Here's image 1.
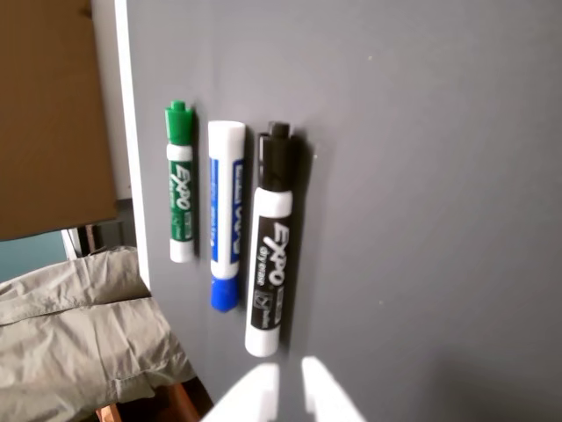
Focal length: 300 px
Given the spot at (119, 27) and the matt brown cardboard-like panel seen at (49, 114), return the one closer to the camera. the spot at (119, 27)
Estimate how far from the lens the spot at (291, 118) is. about 13.2 centimeters
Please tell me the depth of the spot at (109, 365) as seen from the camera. about 64.5 centimeters
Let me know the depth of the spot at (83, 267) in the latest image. about 79.3 centimeters
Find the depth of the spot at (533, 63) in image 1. about 6.6 centimeters
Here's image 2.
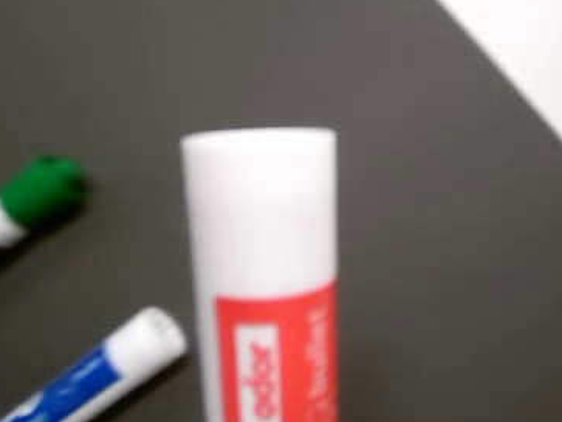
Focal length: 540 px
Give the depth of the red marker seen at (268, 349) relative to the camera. about 7.2 centimeters
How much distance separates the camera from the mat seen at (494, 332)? about 17.7 centimeters
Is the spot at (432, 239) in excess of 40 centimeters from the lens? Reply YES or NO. NO
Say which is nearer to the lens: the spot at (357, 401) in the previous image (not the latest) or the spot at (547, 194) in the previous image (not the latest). the spot at (547, 194) in the previous image (not the latest)
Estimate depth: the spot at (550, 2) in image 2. about 18.4 centimeters
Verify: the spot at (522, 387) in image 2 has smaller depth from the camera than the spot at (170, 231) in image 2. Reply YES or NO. YES
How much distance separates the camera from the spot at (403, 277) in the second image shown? about 18.5 centimeters
